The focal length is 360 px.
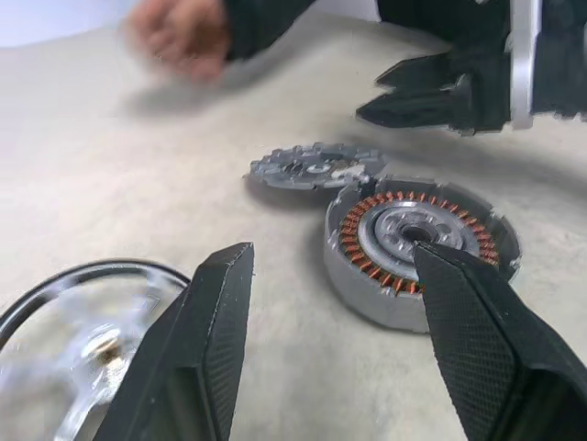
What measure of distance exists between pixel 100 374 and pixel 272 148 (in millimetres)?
200

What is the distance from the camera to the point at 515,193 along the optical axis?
0.241 m

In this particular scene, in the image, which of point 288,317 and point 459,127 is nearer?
point 288,317

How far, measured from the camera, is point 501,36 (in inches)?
7.86

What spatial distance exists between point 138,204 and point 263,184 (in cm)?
8.2

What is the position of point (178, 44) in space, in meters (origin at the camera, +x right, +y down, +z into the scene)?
(-0.096, -0.146, 0.289)

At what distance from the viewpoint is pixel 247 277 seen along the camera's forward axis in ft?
0.310

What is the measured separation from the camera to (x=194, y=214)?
0.223 m

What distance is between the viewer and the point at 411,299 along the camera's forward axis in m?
0.147

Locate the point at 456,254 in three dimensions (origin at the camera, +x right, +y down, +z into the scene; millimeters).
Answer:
(38, 7, 86)

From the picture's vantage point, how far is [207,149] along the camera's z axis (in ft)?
0.926

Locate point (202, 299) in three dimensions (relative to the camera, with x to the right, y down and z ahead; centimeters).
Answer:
(-1.8, 1.5, 6.9)

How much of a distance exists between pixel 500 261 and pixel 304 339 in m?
0.099

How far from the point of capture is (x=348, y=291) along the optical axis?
16.9 centimetres

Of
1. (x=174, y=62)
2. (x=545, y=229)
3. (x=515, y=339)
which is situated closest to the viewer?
(x=515, y=339)

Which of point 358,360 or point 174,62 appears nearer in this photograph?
point 358,360

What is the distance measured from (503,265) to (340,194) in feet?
0.285

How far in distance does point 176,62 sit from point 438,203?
0.802 feet

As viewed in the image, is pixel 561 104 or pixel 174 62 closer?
pixel 561 104

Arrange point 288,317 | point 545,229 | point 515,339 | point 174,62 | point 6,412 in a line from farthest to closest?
1. point 174,62
2. point 545,229
3. point 288,317
4. point 6,412
5. point 515,339

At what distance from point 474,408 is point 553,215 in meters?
0.206

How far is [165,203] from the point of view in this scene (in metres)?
0.232

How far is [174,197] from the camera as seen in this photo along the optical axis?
0.777ft
